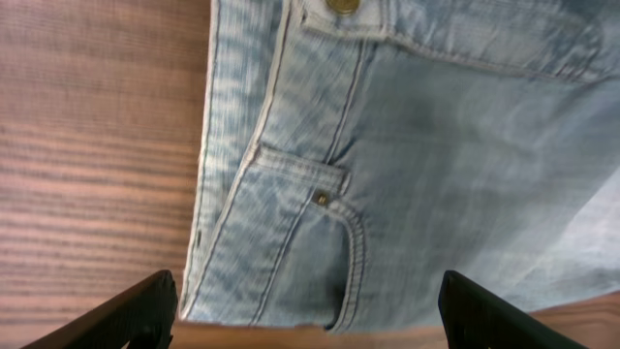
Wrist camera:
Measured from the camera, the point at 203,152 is 14.4 centimeters away.
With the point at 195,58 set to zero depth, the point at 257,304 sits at 5.1 centimeters.
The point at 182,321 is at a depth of 18.4 centimeters.
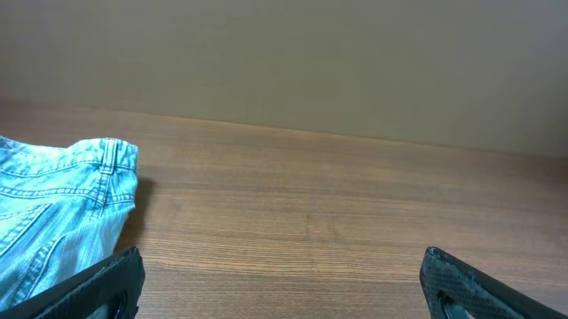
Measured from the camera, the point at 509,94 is 61.4 centimeters away.
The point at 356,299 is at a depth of 28.6 centimeters.
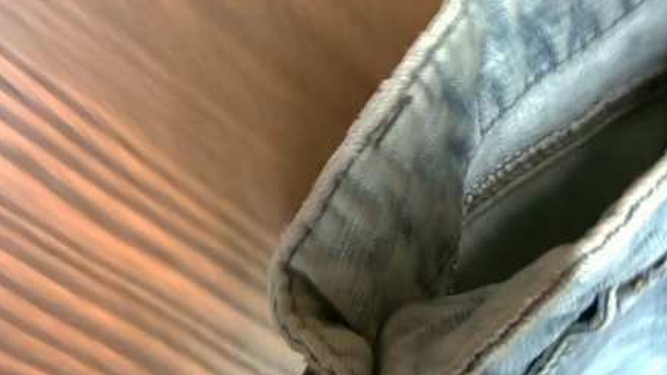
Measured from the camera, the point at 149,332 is 13.7 centimeters away.
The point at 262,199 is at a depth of 12.9 centimeters.
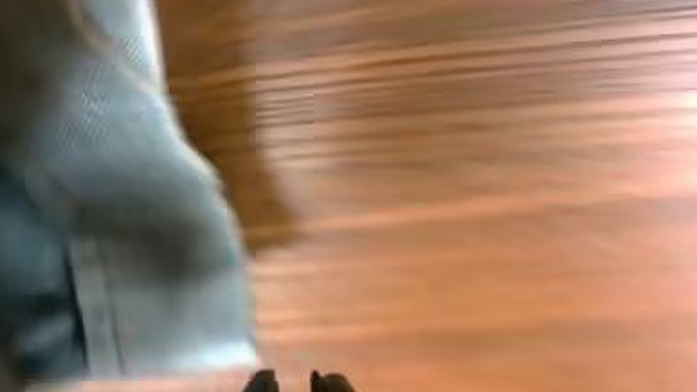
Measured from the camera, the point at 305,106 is 10.1 centimeters away.
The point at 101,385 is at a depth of 15.7 centimeters.
